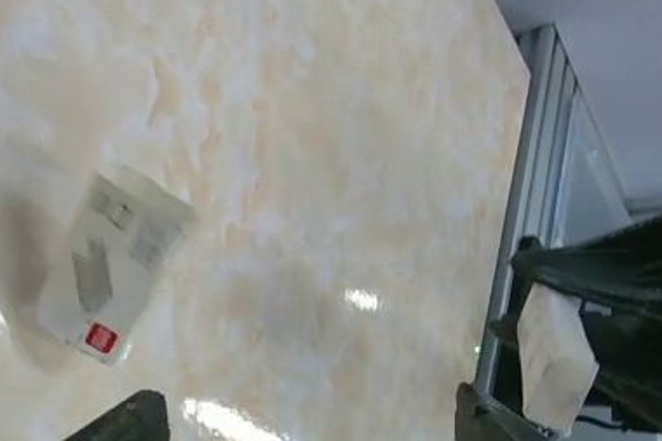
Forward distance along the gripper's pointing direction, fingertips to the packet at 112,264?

5.9 cm.

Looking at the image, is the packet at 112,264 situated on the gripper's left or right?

Left.

